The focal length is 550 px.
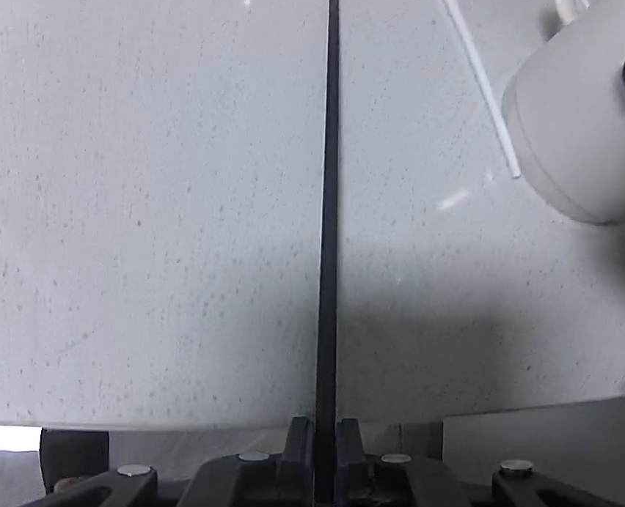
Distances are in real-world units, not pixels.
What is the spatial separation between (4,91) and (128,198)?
6.5 cm

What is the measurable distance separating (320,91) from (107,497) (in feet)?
0.55

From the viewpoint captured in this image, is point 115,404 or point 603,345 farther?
point 603,345

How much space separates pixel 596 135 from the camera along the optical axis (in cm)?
18.6

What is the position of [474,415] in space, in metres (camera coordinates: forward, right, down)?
(0.196, 0.061, 0.060)

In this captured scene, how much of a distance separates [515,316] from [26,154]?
0.630 feet

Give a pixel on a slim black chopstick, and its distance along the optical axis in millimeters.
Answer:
(331, 195), 191 millimeters

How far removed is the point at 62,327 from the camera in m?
0.16

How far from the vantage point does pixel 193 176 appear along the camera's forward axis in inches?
7.28

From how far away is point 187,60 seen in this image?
196 millimetres

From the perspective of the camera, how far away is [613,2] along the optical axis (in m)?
0.16

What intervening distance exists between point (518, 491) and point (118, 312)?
128 millimetres

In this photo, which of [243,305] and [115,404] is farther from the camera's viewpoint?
[243,305]

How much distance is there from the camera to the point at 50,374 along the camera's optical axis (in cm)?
15.4

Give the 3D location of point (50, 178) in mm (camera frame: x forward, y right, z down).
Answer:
(169, -87, -27)

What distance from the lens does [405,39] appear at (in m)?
0.23

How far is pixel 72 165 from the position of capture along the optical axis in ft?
0.57

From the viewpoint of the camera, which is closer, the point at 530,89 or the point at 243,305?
the point at 243,305
